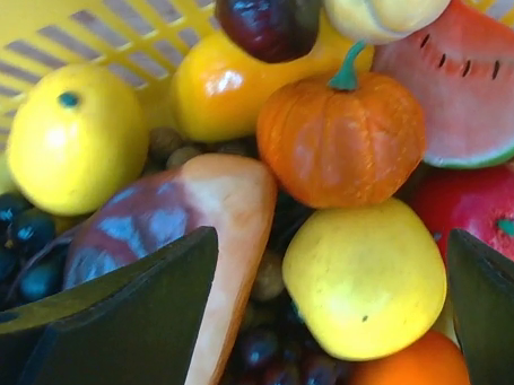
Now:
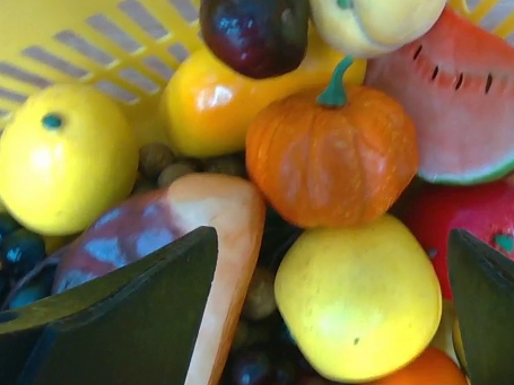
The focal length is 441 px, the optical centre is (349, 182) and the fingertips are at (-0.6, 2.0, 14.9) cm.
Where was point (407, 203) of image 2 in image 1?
[413, 188]
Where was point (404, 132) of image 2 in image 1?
[414, 116]
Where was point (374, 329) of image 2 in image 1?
[381, 308]
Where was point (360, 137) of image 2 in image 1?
[372, 119]
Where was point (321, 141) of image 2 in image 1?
[334, 122]
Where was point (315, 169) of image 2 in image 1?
[328, 149]
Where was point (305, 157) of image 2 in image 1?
[319, 137]
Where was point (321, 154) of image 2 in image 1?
[334, 134]
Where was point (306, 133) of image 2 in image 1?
[320, 114]
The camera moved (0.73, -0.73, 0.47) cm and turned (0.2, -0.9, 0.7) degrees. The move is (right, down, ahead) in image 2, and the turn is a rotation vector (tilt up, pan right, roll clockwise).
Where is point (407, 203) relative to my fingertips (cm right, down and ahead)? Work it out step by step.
In image 1: (413, 188)
Lens distortion: small
Without the rotation = (413, 188) rotated by (-0.2, 0.9, -0.7) degrees = (420, 189)
Shift in y = 189 - 203 = -14 px
Pixels from centre = 189 - 182 = 7 px
Depth = (focal length * move down - pixels from centre * move ahead) / shift = (441 * (-0.73) - 7 * 0.47) / (-14) = (-321.93 - 3.29) / (-14) = -325.22 / (-14) = 23.2 cm
Right of the camera = (x - centre x) * depth / focal length = (407 - 349) * 23.2 / 441 = 3.1 cm
Down from the camera = (y - centre y) * depth / focal length = (203 - 182) * 23.2 / 441 = 1.1 cm
Offset = (right, down, depth) - fingertips = (3.1, 1.1, 23.2) - (-0.6, 2.0, 14.9) = (3.7, -0.9, 8.3) cm
Would the fingertips close on that exact spot? no
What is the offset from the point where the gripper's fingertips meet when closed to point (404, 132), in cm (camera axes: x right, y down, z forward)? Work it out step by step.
In image 1: (414, 116)
Lens distortion: small
Without the rotation = (414, 116) rotated by (-0.2, 0.9, -0.7) degrees = (420, 117)
Shift in x = 420 - 404 = 16 px
Pixels from centre = 420 - 349 = 71 px
Depth = (focal length * move right - pixels from centre * move ahead) / shift = (441 * 0.73 - 71 * 0.47) / 16 = (321.93 - 33.37) / 16 = 288.56 / 16 = 18.0 cm
Right of the camera = (x - centre x) * depth / focal length = (404 - 349) * 18.0 / 441 = 2.2 cm
Down from the camera = (y - centre y) * depth / focal length = (132 - 182) * 18.0 / 441 = -2.0 cm
Offset = (right, down, depth) - fingertips = (2.2, -2.0, 18.0) - (-0.6, 2.0, 14.9) = (2.8, -4.0, 3.1) cm
Would the fingertips close on that exact spot? no
